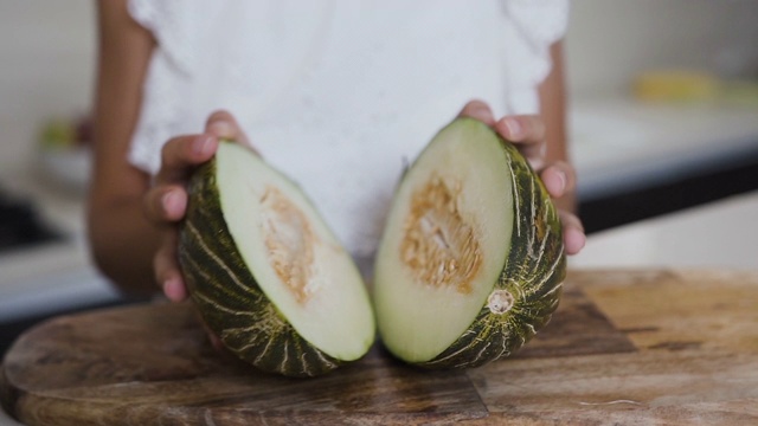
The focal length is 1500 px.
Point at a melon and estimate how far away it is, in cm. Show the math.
Position in the image: (467, 253)
Edges: (445, 367), (490, 128)
Apparent span = sqrt((490 - 445)**2 + (367 - 128)**2) = 243 px
Actual span ~ 15.0 cm
Distance = focal length * actual span / apparent span = 1500 * 15.0 / 243 = 92.6 cm
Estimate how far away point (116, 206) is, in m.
1.20
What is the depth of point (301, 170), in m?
1.20
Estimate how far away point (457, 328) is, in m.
0.90
